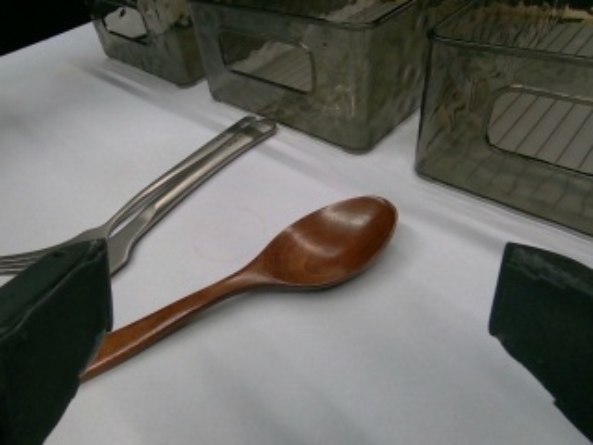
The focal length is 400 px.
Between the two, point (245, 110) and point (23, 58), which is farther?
point (23, 58)

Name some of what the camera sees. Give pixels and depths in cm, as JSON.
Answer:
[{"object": "wooden spoon", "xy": [302, 254], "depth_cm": 17.7}]

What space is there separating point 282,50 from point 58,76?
23.6 cm

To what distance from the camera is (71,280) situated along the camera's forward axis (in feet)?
0.21

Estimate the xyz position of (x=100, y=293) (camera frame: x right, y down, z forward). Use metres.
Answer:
(-0.037, 0.014, 0.073)

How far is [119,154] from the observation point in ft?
0.91

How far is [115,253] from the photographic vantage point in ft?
0.67

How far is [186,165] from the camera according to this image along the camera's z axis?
0.833 ft

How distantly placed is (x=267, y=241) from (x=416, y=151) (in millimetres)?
95

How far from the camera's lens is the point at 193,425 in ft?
0.47

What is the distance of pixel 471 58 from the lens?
0.18 m

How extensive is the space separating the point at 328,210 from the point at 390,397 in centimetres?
8.3

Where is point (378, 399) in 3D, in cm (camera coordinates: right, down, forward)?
(2.9, 6.2, 14.4)

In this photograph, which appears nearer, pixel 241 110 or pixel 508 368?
pixel 508 368

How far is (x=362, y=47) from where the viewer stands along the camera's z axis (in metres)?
0.20

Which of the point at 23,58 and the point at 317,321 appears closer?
the point at 317,321

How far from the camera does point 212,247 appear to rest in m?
0.20

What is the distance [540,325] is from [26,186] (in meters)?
0.30
